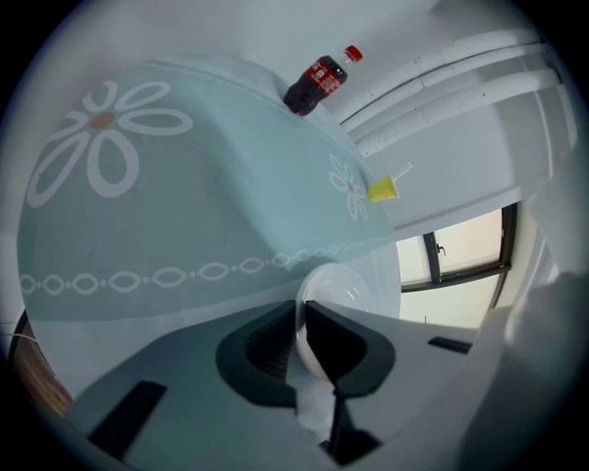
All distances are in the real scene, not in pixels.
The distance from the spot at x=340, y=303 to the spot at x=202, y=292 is fourteen centimetres.
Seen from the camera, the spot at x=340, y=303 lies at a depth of fifteen centimetres.
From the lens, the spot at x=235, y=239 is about ten centimetres away.
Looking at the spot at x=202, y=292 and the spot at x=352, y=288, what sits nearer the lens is the spot at x=202, y=292.
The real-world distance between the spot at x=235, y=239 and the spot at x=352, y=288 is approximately fourteen centimetres.
